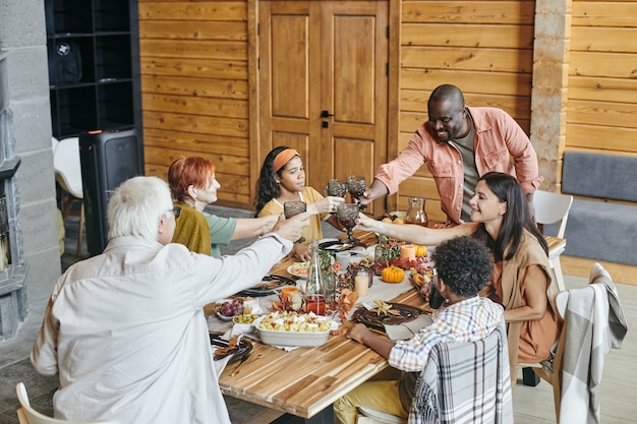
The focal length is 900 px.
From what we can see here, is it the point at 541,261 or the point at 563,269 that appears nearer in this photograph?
the point at 541,261

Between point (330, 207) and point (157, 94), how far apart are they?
525cm

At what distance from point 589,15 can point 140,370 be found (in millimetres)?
4771

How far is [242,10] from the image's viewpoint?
799cm

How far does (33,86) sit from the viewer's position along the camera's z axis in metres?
5.66

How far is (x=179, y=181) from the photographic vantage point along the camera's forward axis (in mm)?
3924

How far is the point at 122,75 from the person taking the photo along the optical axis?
29.1 ft

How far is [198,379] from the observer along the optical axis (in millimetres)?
2641

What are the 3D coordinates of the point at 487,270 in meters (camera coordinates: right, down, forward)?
(0.56, 0.20, 2.97)

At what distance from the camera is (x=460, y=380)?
2826 mm

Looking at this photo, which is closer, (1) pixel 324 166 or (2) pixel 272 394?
(2) pixel 272 394

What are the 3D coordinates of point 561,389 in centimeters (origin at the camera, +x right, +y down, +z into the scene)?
(92, 67, 338)

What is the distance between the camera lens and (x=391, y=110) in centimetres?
729

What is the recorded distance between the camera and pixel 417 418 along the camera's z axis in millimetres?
2867

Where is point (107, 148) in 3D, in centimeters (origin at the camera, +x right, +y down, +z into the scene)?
(-140, -42, 595)

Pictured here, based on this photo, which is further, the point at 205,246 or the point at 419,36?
the point at 419,36

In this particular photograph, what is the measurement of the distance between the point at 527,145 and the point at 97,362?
2984 millimetres

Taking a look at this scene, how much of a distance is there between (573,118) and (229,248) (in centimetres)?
279

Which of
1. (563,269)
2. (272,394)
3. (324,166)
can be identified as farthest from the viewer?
(324,166)

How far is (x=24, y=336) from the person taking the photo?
5270 mm

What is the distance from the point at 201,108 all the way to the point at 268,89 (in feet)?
2.70

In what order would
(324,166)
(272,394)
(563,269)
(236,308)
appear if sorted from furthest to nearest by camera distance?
(324,166)
(563,269)
(236,308)
(272,394)

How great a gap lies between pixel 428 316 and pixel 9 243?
2.90 m
